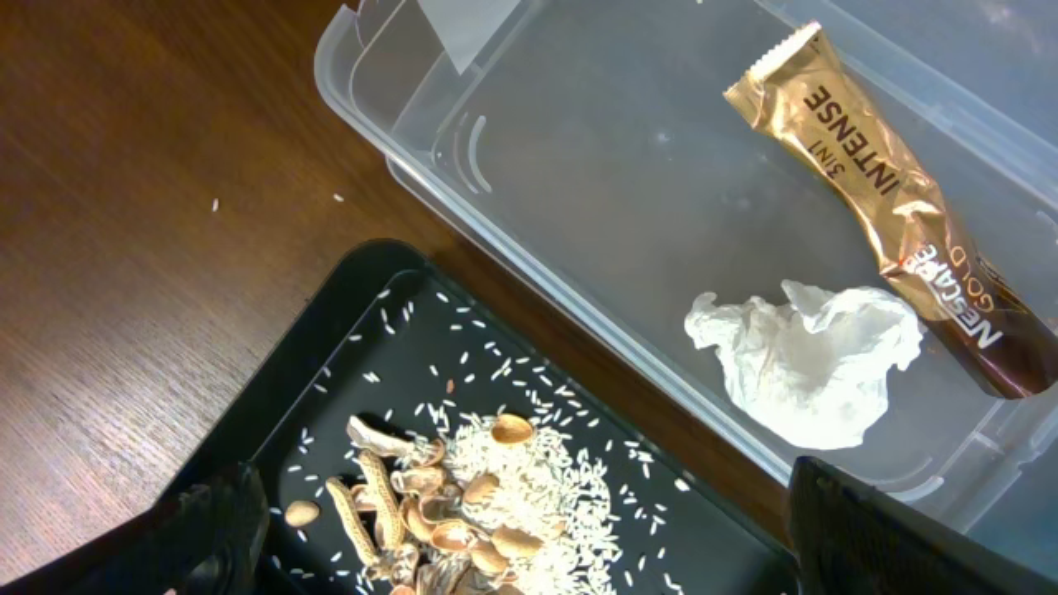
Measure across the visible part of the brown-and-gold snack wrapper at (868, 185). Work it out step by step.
True span ≈ 18.2 cm
Opposite edges: (767, 53), (1027, 395)
Span in the image = √((1027 − 767)² + (395 − 53)²) = 430 px
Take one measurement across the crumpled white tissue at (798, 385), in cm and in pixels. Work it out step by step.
True span ≈ 6.4 cm
Opposite edges: (793, 444), (808, 284)
Span in the image = √((808 − 793)² + (444 − 284)²) = 161 px
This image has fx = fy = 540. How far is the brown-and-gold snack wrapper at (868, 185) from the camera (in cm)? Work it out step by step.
Distance from the camera = focal length × true span ÷ span in the image = 540 × 18.2 ÷ 430 = 22.9 cm
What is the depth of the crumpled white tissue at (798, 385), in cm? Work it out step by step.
Distance from the camera = focal length × true span ÷ span in the image = 540 × 6.4 ÷ 161 = 21.5 cm
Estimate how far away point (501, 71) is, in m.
0.278
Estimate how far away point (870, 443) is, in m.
0.249
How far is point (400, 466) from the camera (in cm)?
27.0
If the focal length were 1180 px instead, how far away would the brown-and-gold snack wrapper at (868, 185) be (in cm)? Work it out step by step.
Distance from the camera = focal length × true span ÷ span in the image = 1180 × 18.2 ÷ 430 = 49.9 cm
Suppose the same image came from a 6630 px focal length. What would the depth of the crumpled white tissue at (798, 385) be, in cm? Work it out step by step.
Distance from the camera = focal length × true span ÷ span in the image = 6630 × 6.4 ÷ 161 = 263.6 cm
